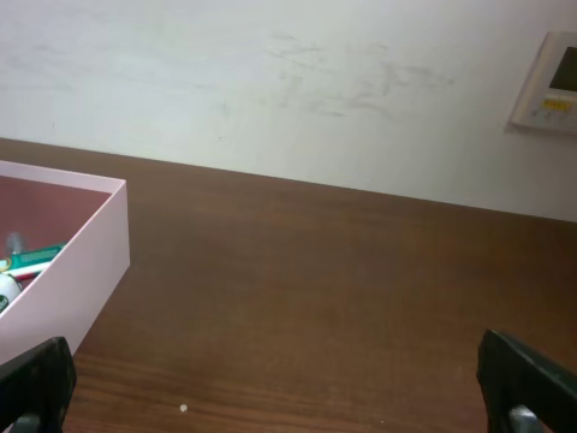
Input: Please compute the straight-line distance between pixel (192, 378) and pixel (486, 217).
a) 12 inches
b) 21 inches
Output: b
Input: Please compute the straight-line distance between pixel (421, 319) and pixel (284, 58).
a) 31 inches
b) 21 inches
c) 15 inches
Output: c
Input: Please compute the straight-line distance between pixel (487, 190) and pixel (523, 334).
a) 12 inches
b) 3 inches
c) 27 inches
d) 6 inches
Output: a
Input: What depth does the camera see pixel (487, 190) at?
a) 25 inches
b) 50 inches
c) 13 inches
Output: a
